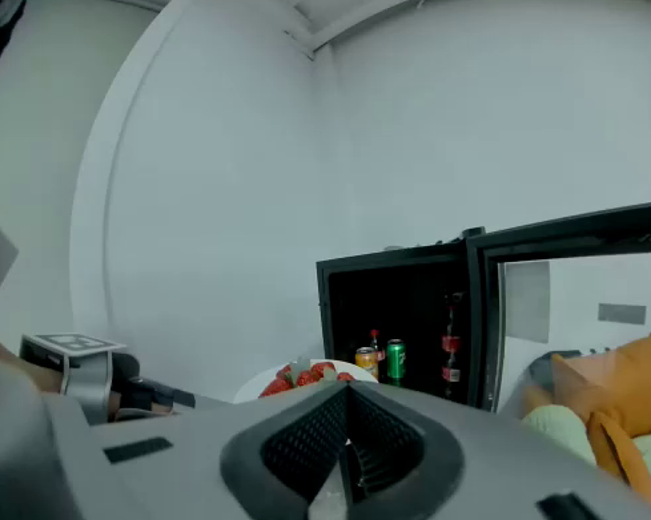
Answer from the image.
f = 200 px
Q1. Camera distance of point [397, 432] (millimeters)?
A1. 57 mm

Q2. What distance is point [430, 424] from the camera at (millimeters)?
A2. 50 mm

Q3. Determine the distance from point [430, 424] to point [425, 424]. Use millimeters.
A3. 2 mm

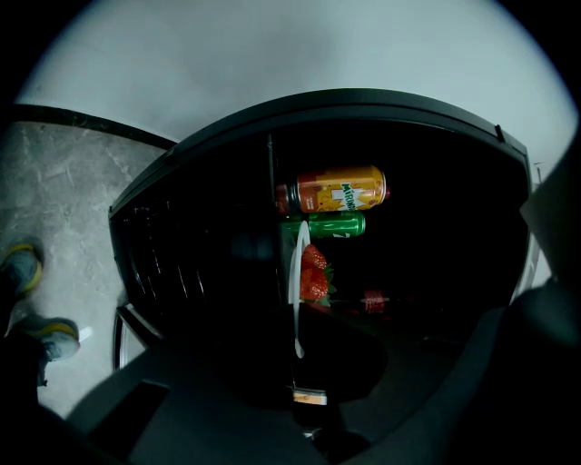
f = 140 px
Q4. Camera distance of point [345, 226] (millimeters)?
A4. 236 mm

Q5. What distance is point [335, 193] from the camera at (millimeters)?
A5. 149 mm

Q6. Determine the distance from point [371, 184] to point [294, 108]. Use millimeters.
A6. 112 mm

